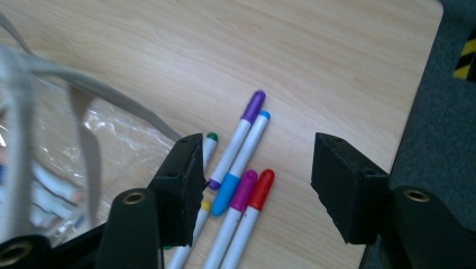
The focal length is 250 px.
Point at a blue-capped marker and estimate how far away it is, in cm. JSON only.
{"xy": [225, 193], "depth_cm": 26.6}
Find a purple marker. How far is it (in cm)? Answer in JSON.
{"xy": [256, 101], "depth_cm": 30.3}
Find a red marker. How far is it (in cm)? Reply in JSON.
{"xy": [256, 201], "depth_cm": 26.3}
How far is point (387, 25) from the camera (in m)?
0.358
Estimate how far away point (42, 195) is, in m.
0.266
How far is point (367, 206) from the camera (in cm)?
7.2
